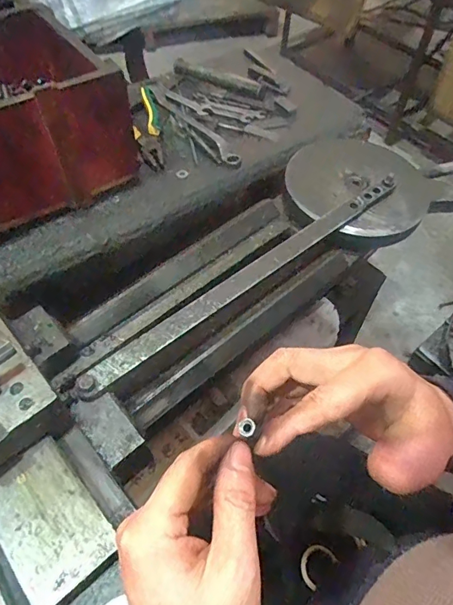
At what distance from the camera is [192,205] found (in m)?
0.616

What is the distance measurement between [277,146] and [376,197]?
0.199m

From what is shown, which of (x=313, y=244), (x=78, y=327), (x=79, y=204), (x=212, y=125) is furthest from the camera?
(x=212, y=125)

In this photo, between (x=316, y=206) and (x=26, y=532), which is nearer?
(x=26, y=532)

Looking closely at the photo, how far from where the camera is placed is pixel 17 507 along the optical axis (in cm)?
33.6

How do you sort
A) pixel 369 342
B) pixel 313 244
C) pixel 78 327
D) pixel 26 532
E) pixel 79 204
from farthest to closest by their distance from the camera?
pixel 369 342
pixel 79 204
pixel 313 244
pixel 78 327
pixel 26 532

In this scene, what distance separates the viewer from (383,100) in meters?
2.182

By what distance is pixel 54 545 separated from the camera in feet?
1.068

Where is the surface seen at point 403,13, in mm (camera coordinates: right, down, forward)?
(830, -1353, 2041)

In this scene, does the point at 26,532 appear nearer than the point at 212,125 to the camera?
Yes

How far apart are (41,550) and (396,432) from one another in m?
0.270

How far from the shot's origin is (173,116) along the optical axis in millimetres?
718

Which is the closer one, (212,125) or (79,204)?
(79,204)

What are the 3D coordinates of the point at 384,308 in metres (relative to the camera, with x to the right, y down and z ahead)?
(0.543, 0.020, 1.501)

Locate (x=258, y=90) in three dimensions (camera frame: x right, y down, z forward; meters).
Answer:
(0.054, -0.355, 0.731)

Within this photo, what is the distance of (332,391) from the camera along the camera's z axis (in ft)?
0.759

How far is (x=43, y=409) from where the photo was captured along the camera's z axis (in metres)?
0.384

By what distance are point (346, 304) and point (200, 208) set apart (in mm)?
257

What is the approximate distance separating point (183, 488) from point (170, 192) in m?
0.480

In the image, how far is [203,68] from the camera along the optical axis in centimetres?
75.4

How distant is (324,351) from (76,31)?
0.676 m

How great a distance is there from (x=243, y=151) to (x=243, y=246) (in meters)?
0.198

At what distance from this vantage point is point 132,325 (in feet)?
1.572
